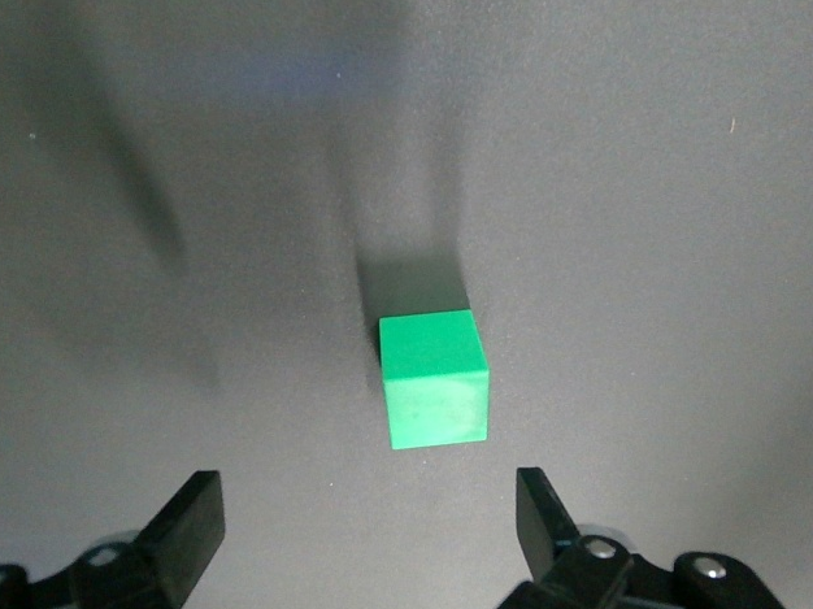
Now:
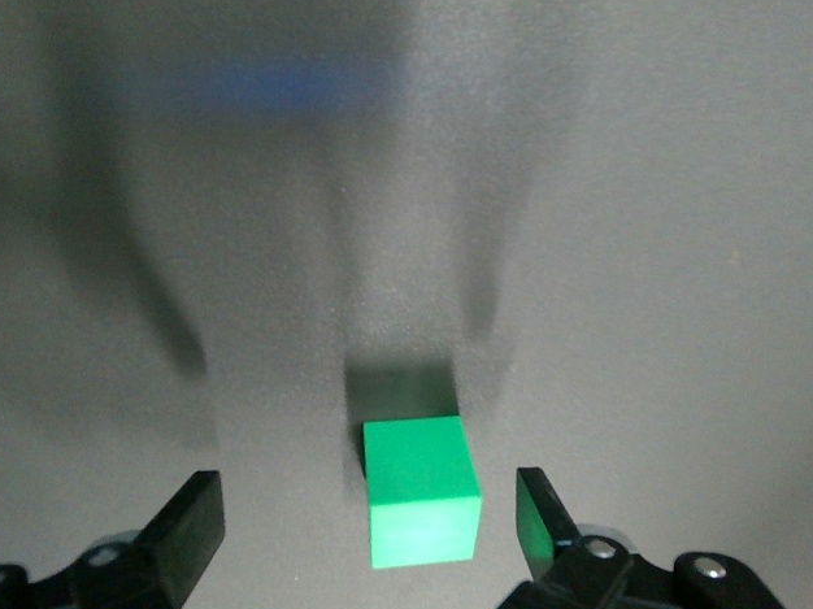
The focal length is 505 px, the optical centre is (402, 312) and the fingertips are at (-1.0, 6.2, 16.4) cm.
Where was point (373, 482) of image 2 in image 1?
[387, 362]
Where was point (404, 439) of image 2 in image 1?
[417, 329]
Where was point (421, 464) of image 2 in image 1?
[433, 347]
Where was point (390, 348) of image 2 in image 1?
[398, 241]
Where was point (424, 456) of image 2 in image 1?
[435, 341]
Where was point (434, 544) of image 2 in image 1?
[449, 421]
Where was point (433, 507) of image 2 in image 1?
[445, 381]
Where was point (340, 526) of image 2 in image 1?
[366, 427]
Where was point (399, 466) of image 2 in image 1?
[412, 350]
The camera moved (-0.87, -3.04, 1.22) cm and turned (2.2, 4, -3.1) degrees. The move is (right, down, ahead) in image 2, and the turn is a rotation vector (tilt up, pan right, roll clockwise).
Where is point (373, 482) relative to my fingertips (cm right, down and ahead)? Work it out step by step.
Match in image 1: (387, 362)
Lens distortion: small
Without the rotation = (387, 362) rotated by (-2.2, -4, 3.1) degrees = (348, 380)
Shift in y = 380 - 482 = -102 px
Pixels from centre = 380 - 312 = 68 px
Depth = (focal length * move down - pixels from centre * move ahead) / shift = (505 * (-3.04) - 68 * 1.22) / (-102) = (-1535.2 - 82.96) / (-102) = -1618.16 / (-102) = 15.9 cm
Right of the camera = (x - centre x) * depth / focal length = (373 - 402) * 15.9 / 505 = -0.9 cm
Down from the camera = (y - centre y) * depth / focal length = (482 - 312) * 15.9 / 505 = 5.4 cm
From the fingertips = (right, down, depth) - fingertips = (-0.9, 5.4, 15.9) - (-1.0, 6.2, 16.4) = (0.1, -0.8, -0.5) cm
Between the fingers? yes
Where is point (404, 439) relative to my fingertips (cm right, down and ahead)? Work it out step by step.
Match in image 1: (417, 329)
Lens distortion: small
Without the rotation = (417, 329) rotated by (-2.2, -4, 3.1) degrees = (380, 348)
Shift in y = 348 - 439 = -91 px
Pixels from centre = 348 - 312 = 36 px
Depth = (focal length * move down - pixels from centre * move ahead) / shift = (505 * (-3.04) - 36 * 1.22) / (-91) = (-1535.2 - 43.92) / (-91) = -1579.12 / (-91) = 17.4 cm
Right of the camera = (x - centre x) * depth / focal length = (404 - 402) * 17.4 / 505 = 0.1 cm
Down from the camera = (y - centre y) * depth / focal length = (439 - 312) * 17.4 / 505 = 4.4 cm
From the fingertips = (right, down, depth) - fingertips = (0.1, 4.4, 17.4) - (-1.0, 6.2, 16.4) = (1.1, -1.8, 1.0) cm
Between the fingers? maybe
